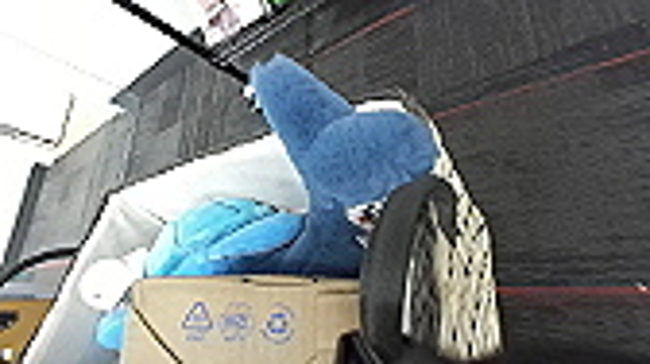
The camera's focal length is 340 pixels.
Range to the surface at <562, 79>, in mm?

538 millimeters.

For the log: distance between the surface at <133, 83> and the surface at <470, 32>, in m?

1.536 meters.

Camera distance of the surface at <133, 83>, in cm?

162.6 centimeters.

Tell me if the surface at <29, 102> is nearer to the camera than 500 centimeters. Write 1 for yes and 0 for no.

1

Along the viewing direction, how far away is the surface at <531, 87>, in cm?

56.6 centimeters.

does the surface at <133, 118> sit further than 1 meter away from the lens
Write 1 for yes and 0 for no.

1

